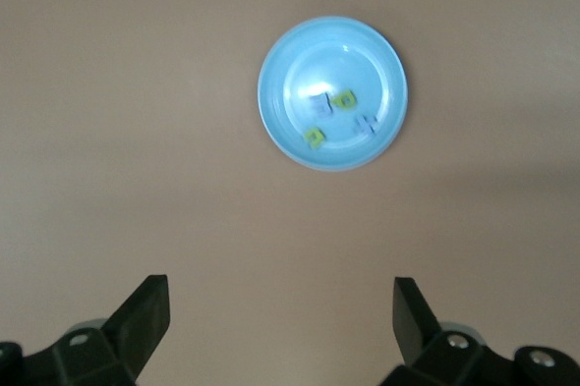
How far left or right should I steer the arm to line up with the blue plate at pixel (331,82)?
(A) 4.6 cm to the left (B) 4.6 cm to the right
(B) 4.6 cm to the right
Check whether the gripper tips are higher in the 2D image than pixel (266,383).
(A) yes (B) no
(A) yes
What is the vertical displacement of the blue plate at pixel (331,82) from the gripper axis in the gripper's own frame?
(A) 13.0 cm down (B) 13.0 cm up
(B) 13.0 cm up
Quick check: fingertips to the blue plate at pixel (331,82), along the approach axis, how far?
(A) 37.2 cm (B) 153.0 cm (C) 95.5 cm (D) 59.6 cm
(A) 37.2 cm
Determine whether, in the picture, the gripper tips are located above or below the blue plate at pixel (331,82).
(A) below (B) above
(A) below
